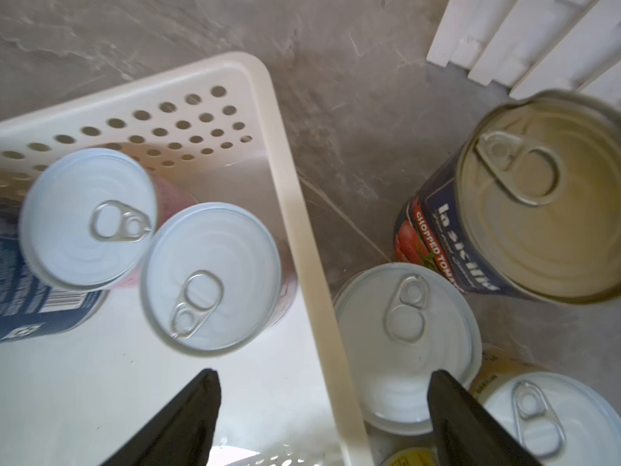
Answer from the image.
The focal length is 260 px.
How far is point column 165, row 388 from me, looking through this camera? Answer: The depth of point column 165, row 388 is 19.0 cm.
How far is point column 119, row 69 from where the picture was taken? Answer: From the lens, point column 119, row 69 is about 23.9 cm away.
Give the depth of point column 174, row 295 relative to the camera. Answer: The image puts point column 174, row 295 at a depth of 14.1 cm.
